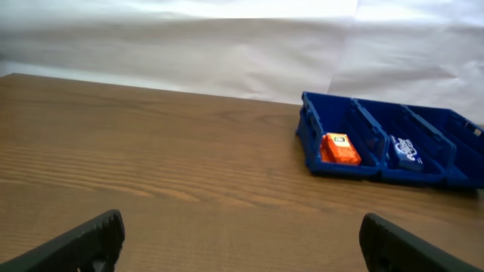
[INFO] the orange candy @ (338,151) left/right from fingers: right by 14 centimeters
[INFO] measured depth of the orange candy @ (338,151): 37 centimeters
